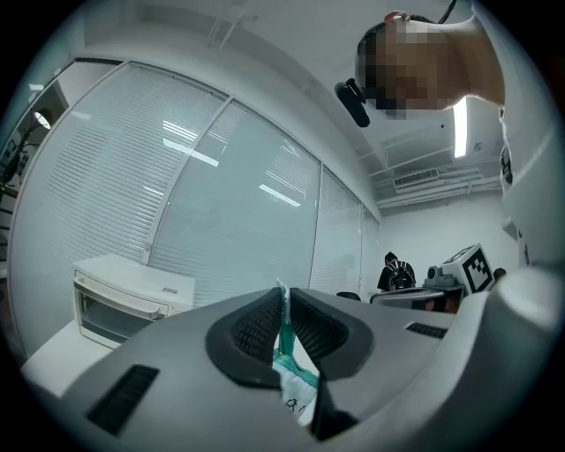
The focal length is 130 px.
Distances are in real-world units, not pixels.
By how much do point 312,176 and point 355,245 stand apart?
1.04 metres

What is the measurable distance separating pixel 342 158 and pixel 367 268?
5.591 ft

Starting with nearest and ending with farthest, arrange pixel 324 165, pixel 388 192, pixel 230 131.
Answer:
pixel 230 131 → pixel 324 165 → pixel 388 192

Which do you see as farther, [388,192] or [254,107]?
[388,192]

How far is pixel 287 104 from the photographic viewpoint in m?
1.22

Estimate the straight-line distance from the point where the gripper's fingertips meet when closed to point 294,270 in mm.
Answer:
874

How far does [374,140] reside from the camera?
1896 millimetres

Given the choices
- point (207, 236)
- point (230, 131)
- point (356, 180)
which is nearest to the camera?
point (207, 236)

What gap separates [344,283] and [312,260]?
0.61 meters

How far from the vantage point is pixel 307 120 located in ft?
4.56

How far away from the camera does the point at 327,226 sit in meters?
1.24

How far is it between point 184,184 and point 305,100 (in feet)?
6.48

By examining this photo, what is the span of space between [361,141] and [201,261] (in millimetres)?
2876

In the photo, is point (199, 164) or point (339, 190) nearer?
point (199, 164)

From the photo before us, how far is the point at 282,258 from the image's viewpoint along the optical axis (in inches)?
34.87

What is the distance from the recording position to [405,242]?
6.642 feet

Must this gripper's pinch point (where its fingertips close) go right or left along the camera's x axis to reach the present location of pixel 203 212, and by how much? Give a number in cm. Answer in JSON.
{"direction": "left", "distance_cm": 42.7}

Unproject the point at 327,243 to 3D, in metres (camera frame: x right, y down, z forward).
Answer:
(0.419, 0.189, 1.211)

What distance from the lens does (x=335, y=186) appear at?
4.836 feet

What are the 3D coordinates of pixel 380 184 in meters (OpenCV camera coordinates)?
(2.229, -0.886, 2.627)

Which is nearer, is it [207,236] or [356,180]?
[207,236]

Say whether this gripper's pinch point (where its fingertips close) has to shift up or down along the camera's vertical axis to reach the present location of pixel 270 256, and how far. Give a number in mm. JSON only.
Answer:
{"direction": "down", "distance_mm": 160}

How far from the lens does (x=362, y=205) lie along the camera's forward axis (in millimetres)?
1939

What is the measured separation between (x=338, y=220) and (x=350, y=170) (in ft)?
3.22

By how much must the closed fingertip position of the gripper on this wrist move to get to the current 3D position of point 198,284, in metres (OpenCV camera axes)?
(-0.431, 0.253, 0.452)

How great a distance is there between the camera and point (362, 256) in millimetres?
1693

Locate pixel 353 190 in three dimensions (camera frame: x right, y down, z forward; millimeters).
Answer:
(1020, -482, 1783)
